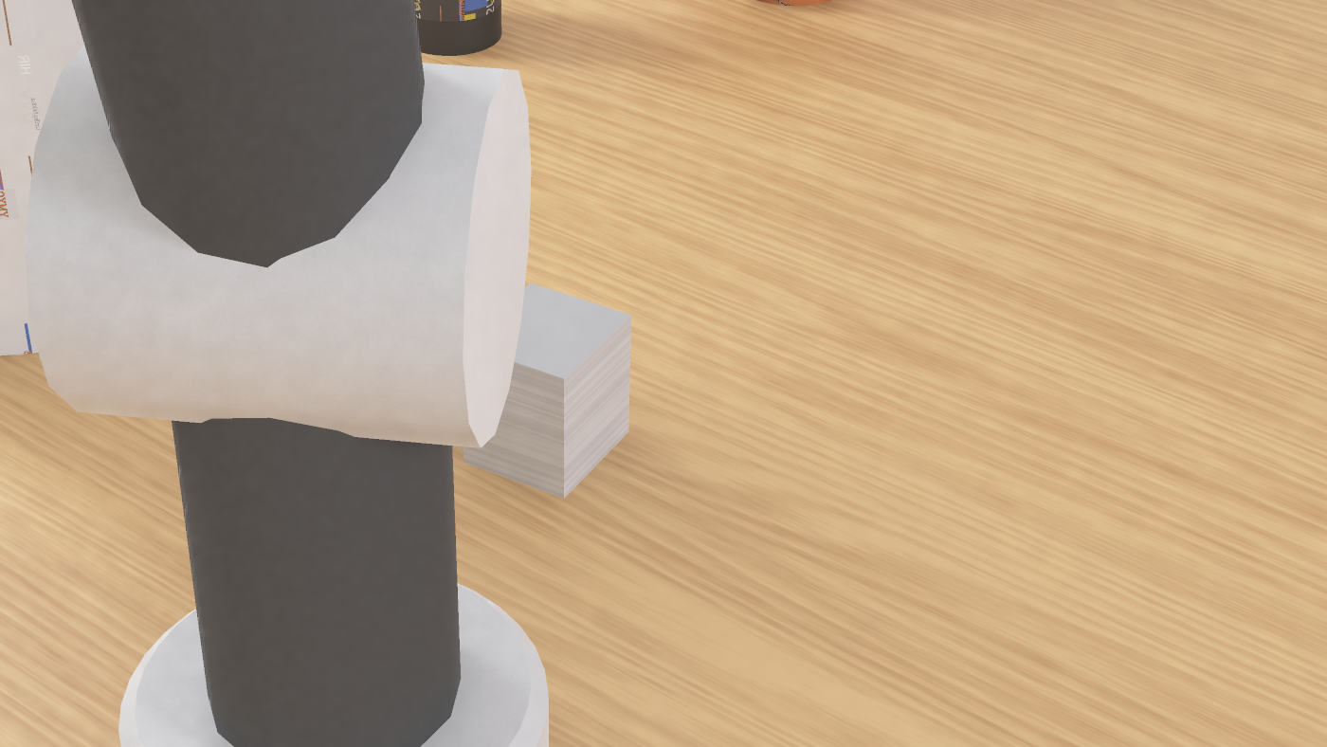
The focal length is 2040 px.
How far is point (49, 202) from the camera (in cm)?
36.6
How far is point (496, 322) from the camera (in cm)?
39.9
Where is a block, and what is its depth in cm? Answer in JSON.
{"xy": [561, 393], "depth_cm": 56.3}
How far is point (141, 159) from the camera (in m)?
0.353
